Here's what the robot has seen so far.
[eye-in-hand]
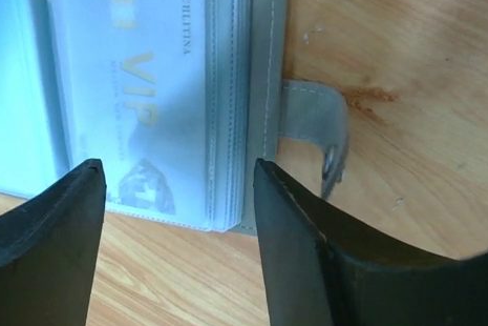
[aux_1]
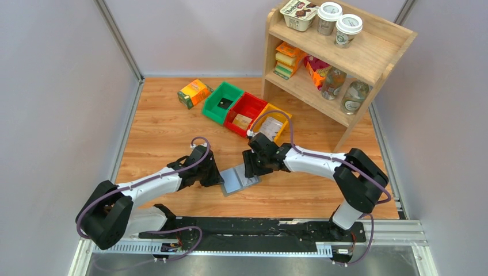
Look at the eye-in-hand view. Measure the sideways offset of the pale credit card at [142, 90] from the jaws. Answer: Left: 0.6 cm.
